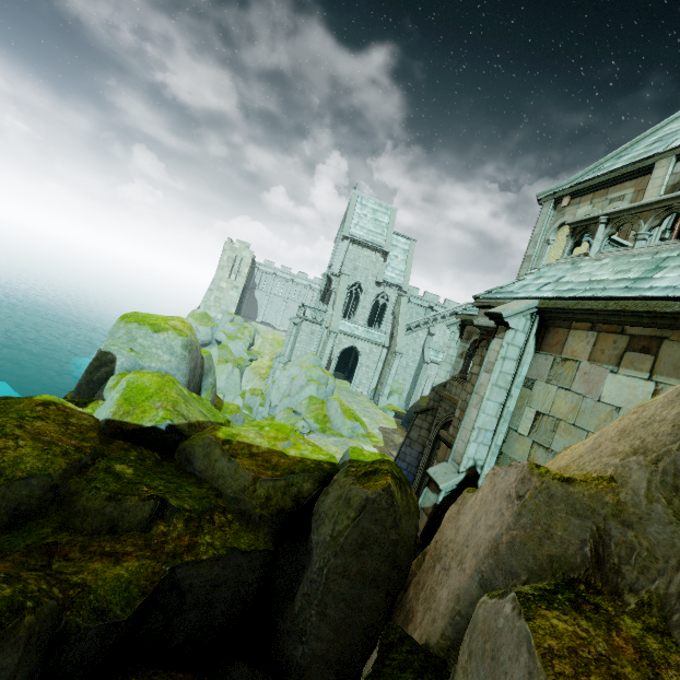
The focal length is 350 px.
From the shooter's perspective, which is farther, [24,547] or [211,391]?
[211,391]

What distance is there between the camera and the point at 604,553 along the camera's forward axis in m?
2.79

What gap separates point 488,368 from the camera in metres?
8.43

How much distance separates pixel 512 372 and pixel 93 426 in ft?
27.7

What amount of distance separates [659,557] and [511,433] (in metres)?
5.82

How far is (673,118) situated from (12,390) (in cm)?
4736

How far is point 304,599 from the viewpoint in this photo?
4.61 metres

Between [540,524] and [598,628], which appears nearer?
[598,628]

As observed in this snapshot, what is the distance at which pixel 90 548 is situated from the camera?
4072 mm

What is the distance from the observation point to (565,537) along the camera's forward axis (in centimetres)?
296

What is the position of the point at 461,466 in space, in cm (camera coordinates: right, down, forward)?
(288, 298, 827)

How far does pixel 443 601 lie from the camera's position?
12.1 feet

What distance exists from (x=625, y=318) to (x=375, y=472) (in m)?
5.18

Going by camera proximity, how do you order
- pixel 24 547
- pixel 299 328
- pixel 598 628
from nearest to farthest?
pixel 598 628
pixel 24 547
pixel 299 328

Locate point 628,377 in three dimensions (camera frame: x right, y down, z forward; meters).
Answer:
(4.95, 0.65, 5.98)

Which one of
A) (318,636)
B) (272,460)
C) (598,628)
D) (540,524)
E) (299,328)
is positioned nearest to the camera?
(598,628)

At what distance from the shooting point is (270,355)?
162 ft

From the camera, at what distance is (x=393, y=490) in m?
5.00

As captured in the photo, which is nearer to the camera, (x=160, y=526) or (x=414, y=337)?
(x=160, y=526)

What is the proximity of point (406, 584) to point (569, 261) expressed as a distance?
834 centimetres

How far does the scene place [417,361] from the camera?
1623 inches

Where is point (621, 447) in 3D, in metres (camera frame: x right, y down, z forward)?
(2.69, 1.03, 3.34)

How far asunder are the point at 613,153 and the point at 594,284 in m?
9.93
